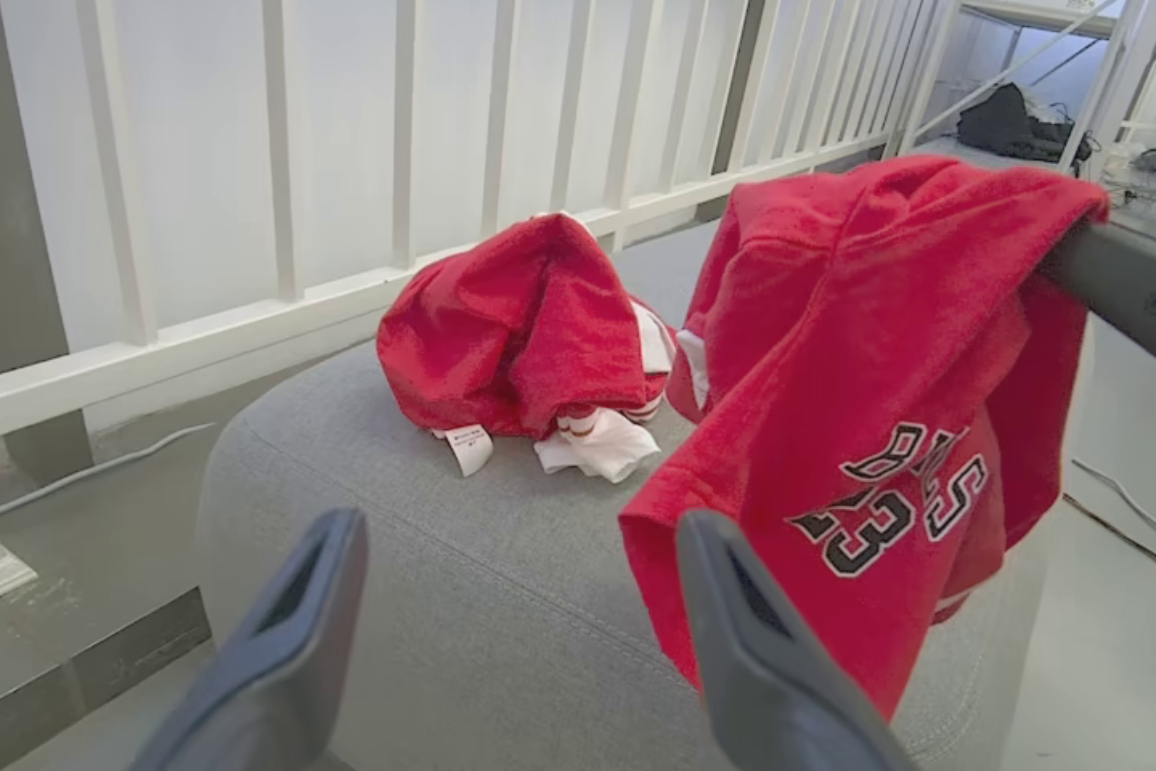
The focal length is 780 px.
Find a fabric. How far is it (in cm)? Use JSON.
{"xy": [527, 346], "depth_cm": 48.2}
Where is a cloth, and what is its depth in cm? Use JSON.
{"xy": [883, 330], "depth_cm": 22.4}
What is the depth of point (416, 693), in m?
0.485
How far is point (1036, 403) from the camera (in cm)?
23.4
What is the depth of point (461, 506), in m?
0.483
